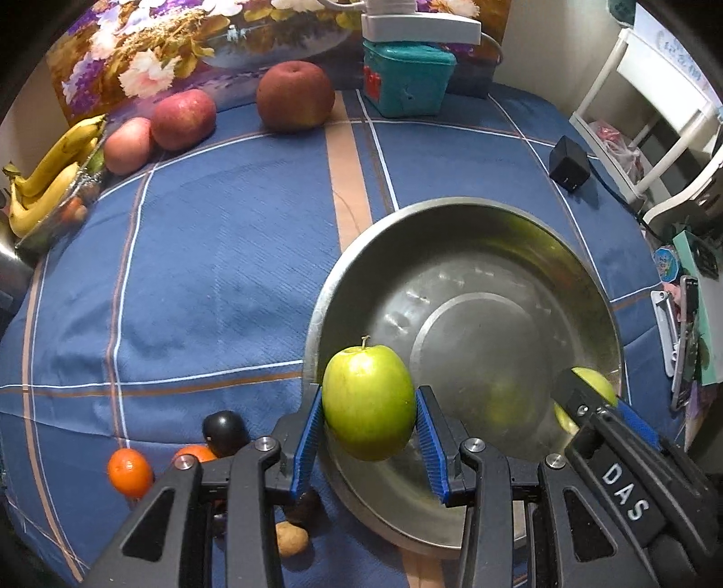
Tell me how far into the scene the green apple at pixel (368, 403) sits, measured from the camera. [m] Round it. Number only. 0.10
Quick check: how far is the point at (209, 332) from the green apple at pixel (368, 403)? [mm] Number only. 127
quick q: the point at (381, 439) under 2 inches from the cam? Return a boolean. false
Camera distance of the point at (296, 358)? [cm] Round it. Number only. 16
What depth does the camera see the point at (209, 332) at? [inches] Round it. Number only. 6
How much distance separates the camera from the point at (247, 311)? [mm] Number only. 169
